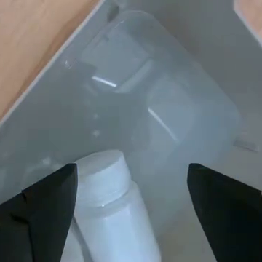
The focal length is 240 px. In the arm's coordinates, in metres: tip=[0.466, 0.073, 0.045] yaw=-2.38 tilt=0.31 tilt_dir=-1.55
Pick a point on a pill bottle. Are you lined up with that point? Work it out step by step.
Pill bottle: at (111, 196)
Going straight down, the gripper lands at: (123, 163)
Gap right in the picture ≈ -0.007 m
Gap up in the picture ≈ -0.016 m
Picture right, in the arm's axes = (cos(yaw), sin(yaw)) = (cos(-2.38), sin(-2.38)) = (-0.724, -0.690)
Picture up, in the arm's axes = (-sin(yaw), cos(yaw)) = (0.690, -0.724)
Move = gap right * picture right + gap up * picture up = -0.007 * (-0.724, -0.690) + (-0.016) * (0.690, -0.724) = (-0.006, 0.016) m
Target = tip + move = (0.466, 0.073) + (-0.006, 0.016) = (0.460, 0.089) m
Length of the move = sqrt((-0.006)^2 + 0.016^2) = 0.017 m
Lined up (within 0.02 m)? 0.017 < 0.02, so yes
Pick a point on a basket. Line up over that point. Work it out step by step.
Basket: at (166, 103)
Going straight down, the gripper lands at: (123, 163)
Gap right in the picture ≈ 0.035 m
Gap up in the picture ≈ 0.031 m
Picture right, in the arm's axes = (cos(yaw), sin(yaw)) = (cos(-2.38), sin(-2.38)) = (-0.724, -0.690)
Picture up, in the arm's axes = (-sin(yaw), cos(yaw)) = (0.690, -0.724)
Move = gap right * picture right + gap up * picture up = 0.035 * (-0.724, -0.690) + 0.031 * (0.690, -0.724) = (-0.004, -0.047) m
Target = tip + move = (0.466, 0.073) + (-0.004, -0.047) = (0.462, 0.026) m
Length of the move = sqrt((-0.004)^2 + (-0.047)^2) = 0.047 m
Lined up before moving (within 0.02 m)? 0.047 >= 0.02, so no
